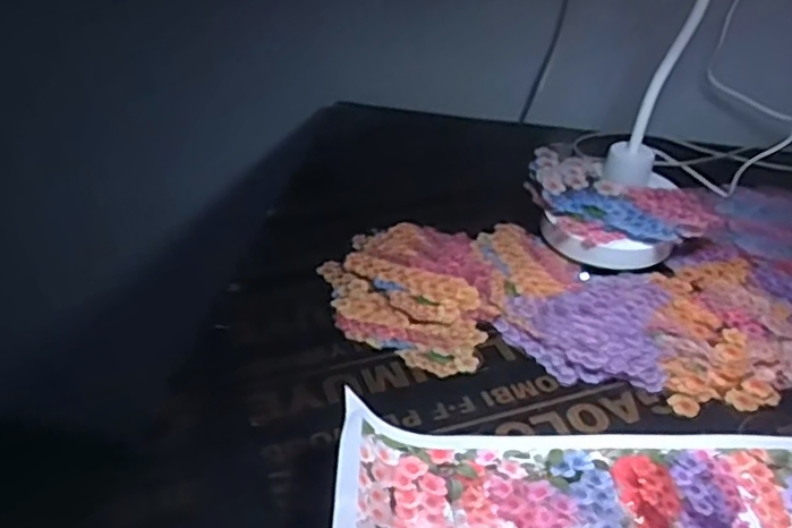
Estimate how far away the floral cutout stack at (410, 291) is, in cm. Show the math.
Edge pixels: (323, 279), (501, 279)
True size: about 14.2 cm
Size in pixels = 501 - 323 = 178 px
Focal length: about 720 px
Depth = focal length * true size / size in pixels = 720 * 14.2 / 178 = 57.4 cm
